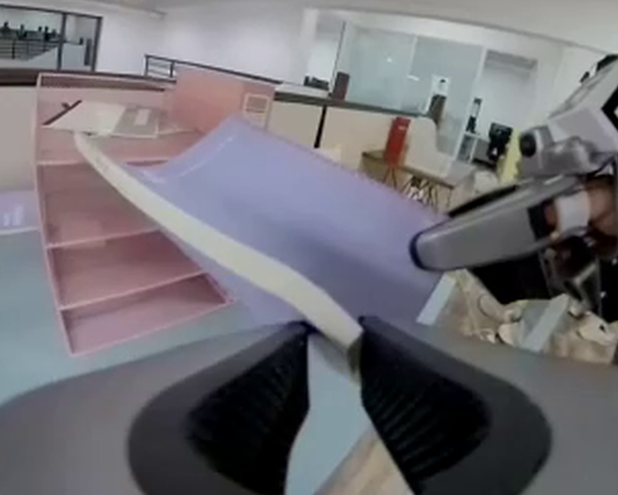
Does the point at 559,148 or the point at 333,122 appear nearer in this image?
the point at 559,148

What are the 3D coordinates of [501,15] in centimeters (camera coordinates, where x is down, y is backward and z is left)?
(-240.9, -236.5, -212.5)

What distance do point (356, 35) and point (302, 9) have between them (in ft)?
3.941

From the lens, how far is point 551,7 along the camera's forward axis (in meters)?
2.041

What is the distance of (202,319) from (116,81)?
0.634 m

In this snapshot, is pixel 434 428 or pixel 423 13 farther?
pixel 423 13

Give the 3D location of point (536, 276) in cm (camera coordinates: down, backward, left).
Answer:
(2.9, -20.2, -16.7)

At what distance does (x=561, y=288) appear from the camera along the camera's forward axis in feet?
0.621

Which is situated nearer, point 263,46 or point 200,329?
point 200,329

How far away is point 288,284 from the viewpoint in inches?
4.36

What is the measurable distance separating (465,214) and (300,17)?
4949mm

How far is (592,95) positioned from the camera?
0.416ft

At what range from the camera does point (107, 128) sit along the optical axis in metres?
0.332

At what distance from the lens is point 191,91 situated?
1.476ft

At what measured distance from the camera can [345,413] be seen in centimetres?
36.8

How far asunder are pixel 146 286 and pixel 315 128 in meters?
1.182

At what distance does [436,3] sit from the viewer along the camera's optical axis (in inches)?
104.74

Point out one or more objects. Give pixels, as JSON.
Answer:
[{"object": "notebook", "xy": [274, 229]}, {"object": "organizer", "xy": [116, 237]}]
